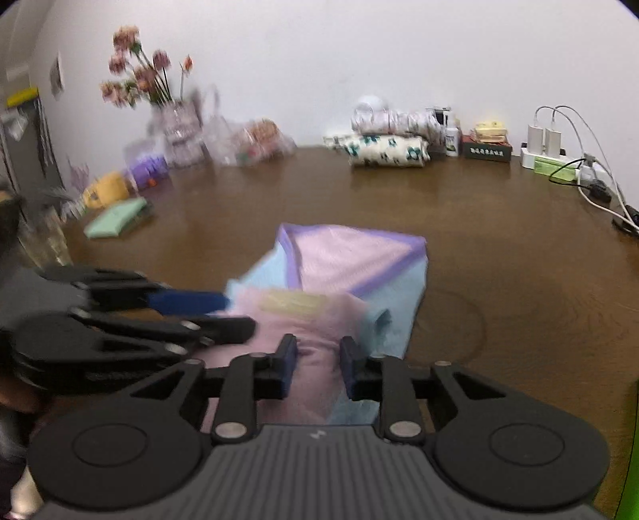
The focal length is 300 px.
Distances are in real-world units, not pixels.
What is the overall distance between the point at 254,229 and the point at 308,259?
0.411 feet

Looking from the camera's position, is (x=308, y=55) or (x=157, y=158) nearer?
(x=308, y=55)

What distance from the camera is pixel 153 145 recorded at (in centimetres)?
81.5

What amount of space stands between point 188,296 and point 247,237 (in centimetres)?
16.3

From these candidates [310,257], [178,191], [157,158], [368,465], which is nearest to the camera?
[368,465]

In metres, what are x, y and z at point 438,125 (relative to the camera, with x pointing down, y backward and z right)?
(-0.256, -0.448, 0.205)

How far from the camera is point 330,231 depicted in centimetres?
30.2

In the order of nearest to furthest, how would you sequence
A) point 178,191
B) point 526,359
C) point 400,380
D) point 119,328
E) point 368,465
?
1. point 368,465
2. point 400,380
3. point 119,328
4. point 526,359
5. point 178,191

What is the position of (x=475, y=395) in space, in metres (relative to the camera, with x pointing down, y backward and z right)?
(0.035, -0.071, 0.044)

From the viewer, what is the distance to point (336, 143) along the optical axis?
71.3 cm

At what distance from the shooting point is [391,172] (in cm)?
48.5

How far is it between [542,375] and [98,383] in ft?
0.80

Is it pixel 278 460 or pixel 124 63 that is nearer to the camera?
pixel 278 460

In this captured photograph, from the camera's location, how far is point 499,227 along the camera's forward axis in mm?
291

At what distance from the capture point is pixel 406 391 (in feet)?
0.24

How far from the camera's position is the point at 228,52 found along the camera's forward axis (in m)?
0.72

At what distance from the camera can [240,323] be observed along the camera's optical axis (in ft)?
0.59

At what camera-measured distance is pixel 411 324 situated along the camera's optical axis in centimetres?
20.1

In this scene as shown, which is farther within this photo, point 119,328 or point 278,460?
point 119,328

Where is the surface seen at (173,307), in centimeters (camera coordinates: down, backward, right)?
(2.5, -19.4, -10.6)

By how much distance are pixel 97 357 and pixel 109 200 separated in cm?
83.2

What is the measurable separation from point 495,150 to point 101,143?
1.99m

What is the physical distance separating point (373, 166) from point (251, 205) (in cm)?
23.7
